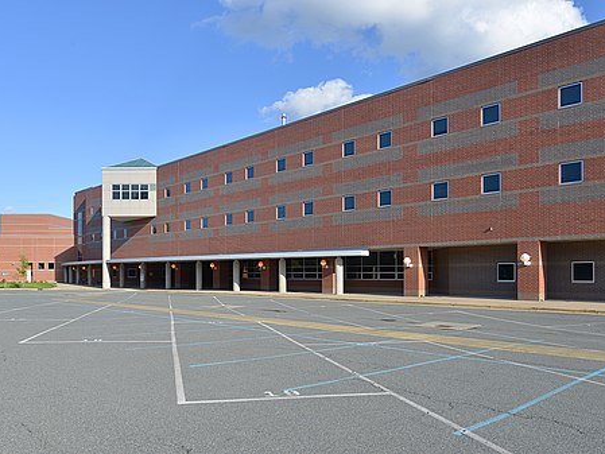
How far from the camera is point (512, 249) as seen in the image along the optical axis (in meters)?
32.9

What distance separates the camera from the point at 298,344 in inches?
557

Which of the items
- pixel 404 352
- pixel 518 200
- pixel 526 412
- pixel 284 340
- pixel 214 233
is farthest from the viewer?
pixel 214 233

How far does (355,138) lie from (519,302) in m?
17.0

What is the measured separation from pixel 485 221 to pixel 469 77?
8429mm

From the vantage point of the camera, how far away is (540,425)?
6.81 metres

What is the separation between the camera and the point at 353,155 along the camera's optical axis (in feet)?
134

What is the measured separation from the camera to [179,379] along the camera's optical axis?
983cm

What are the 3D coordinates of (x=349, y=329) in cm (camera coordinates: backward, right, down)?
(-1758, 142, 309)

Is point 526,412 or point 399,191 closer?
point 526,412

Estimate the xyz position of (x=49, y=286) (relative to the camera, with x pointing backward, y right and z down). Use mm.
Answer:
(-73436, -32294, 7555)

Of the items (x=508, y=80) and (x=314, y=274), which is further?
(x=314, y=274)

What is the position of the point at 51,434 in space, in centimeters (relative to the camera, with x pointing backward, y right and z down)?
(-647, -282, 233)

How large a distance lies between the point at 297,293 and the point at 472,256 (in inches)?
578

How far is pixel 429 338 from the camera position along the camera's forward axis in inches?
596

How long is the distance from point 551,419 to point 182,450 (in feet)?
14.3

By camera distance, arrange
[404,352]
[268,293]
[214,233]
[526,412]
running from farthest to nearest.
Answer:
[214,233], [268,293], [404,352], [526,412]

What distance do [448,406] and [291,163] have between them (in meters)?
39.5

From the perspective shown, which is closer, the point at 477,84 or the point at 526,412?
the point at 526,412

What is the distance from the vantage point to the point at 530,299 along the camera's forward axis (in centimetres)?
2994

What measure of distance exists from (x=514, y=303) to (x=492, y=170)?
8.08m

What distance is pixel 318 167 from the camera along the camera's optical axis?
43783mm

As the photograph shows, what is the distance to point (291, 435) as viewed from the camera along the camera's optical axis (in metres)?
6.44
